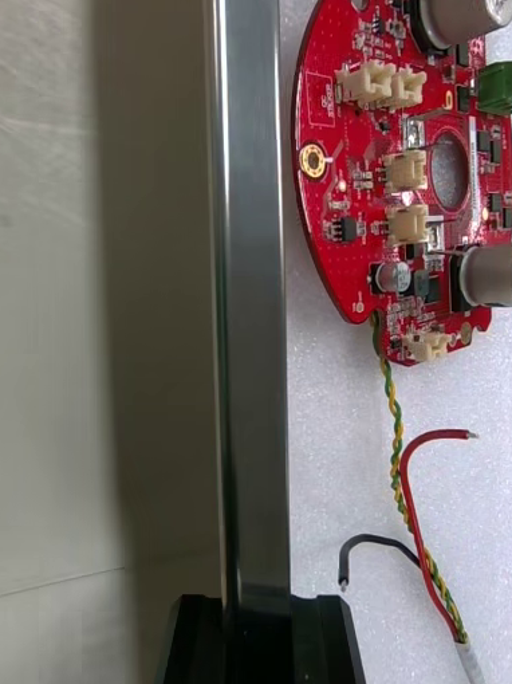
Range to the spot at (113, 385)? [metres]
approx. 0.115 m
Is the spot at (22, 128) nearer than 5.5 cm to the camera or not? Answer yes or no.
no
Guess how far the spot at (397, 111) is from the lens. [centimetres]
approx. 14.4 cm
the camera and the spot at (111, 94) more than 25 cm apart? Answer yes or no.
no
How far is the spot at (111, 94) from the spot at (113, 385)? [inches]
approx. 2.4 in
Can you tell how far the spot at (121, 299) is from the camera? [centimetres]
approx. 11.4 cm
